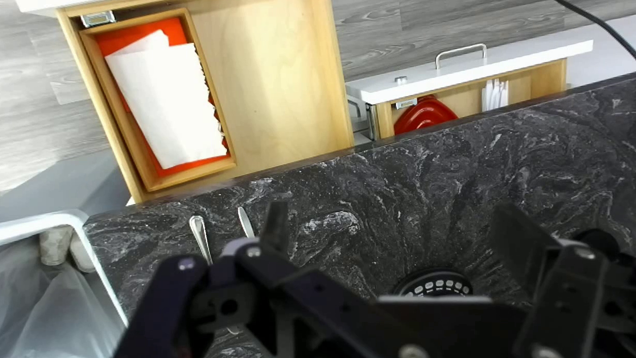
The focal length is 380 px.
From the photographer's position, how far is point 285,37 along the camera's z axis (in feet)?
2.182

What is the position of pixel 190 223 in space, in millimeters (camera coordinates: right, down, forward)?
(-192, 66, 569)

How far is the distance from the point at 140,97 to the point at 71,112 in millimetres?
827

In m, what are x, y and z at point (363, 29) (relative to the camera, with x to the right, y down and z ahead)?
(0.172, -0.562, 1.415)

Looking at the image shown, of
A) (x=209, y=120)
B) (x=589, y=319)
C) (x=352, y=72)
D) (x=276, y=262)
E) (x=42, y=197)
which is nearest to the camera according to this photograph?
(x=589, y=319)

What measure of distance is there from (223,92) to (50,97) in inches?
35.24

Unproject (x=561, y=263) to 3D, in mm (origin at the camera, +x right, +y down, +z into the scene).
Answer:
(71, 24, 109)

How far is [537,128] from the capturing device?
2.194ft

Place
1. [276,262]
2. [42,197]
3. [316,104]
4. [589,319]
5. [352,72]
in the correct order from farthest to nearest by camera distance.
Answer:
[352,72]
[42,197]
[316,104]
[276,262]
[589,319]

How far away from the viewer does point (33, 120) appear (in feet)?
4.052

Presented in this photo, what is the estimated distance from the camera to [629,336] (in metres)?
0.113

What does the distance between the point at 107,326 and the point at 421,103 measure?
0.847 meters

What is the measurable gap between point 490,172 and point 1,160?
1.464 meters

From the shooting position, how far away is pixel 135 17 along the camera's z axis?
577 millimetres

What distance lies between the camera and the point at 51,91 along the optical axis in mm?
1221

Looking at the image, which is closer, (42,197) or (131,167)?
(131,167)

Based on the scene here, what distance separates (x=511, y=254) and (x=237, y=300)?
0.338 feet

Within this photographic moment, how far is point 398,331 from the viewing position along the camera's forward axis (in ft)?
0.246

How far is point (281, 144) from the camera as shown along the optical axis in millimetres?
725

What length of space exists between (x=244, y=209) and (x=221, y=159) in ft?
0.470

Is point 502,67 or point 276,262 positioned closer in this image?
point 276,262

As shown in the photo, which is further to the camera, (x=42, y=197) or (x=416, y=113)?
(x=42, y=197)

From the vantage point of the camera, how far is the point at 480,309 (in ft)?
0.308
